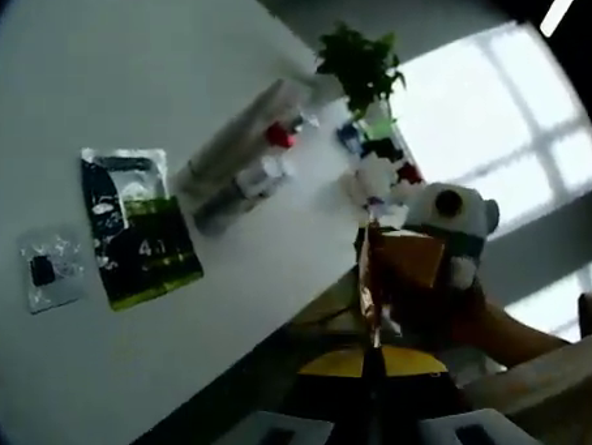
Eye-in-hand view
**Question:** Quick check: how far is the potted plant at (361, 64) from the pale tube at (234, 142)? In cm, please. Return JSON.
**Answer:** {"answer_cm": 78.9}

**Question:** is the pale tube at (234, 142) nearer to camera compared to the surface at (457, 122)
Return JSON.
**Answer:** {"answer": true}

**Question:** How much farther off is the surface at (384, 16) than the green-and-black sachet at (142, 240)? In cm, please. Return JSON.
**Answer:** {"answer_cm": 178.5}

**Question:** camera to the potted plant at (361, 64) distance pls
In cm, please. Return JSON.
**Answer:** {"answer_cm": 84.6}

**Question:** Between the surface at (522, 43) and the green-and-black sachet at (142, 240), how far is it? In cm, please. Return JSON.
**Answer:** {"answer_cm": 297.5}

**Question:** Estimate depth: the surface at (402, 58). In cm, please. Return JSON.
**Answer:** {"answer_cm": 204.6}

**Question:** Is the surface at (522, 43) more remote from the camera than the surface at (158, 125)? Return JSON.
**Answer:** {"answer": true}

